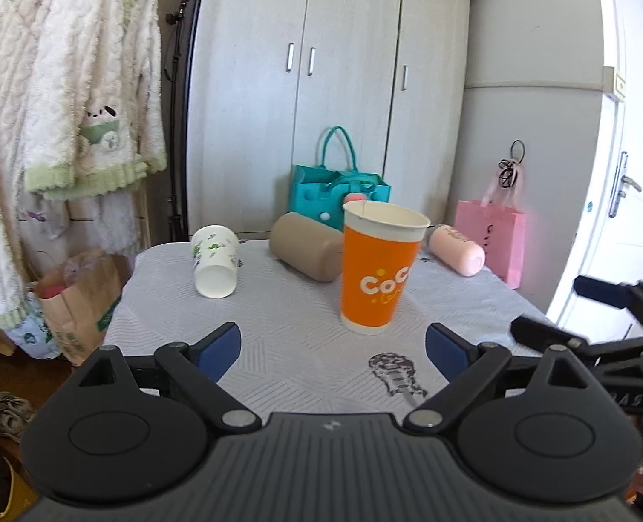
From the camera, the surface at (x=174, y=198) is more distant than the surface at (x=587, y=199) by 45 centimetres.
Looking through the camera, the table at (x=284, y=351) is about 31 centimetres away.
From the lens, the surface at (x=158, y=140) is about 80 centimetres away.
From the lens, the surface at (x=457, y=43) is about 99 centimetres away.
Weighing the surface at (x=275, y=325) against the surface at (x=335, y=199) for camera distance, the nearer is the surface at (x=275, y=325).
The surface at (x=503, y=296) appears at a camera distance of 46 centimetres.
